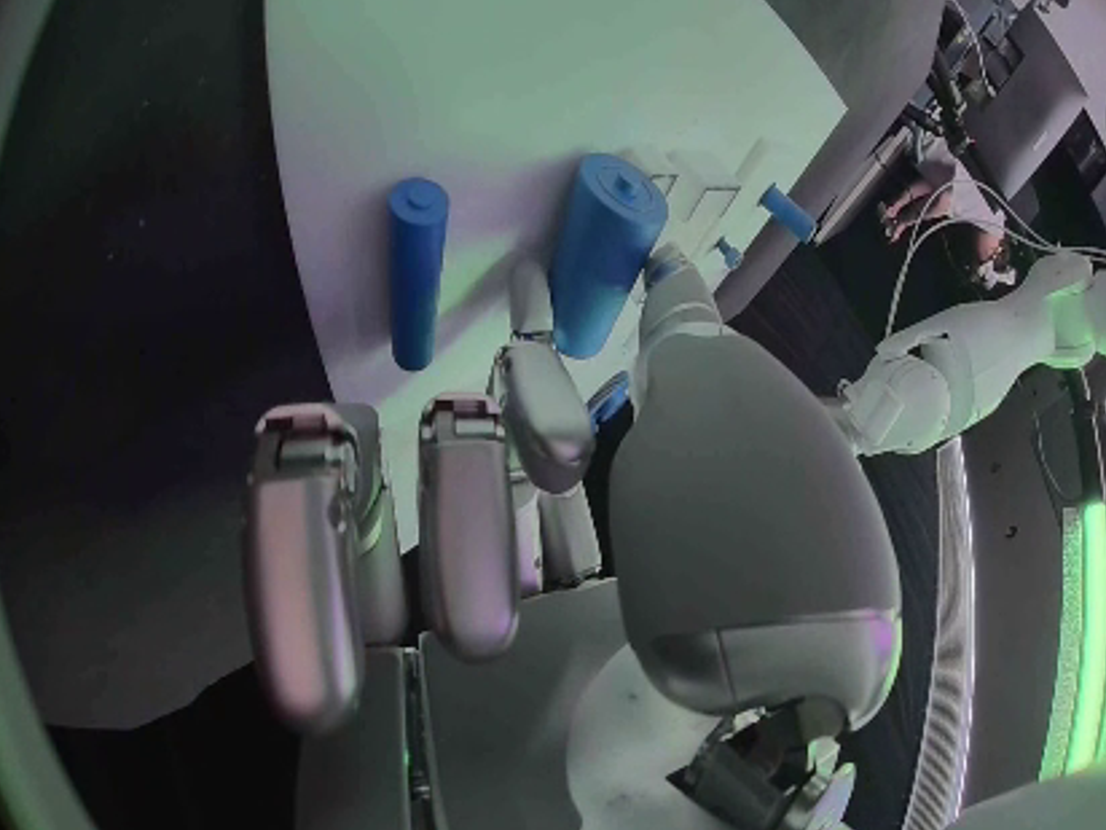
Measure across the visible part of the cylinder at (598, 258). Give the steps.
Physical size ≈ 2.7 cm
Edge pixels: (559, 245), (638, 271)
Size in the image = sqrt((638 - 559)^2 + (271 - 245)^2) = 83 px
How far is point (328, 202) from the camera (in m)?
0.063
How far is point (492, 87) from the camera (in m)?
0.074
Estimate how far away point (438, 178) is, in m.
0.082
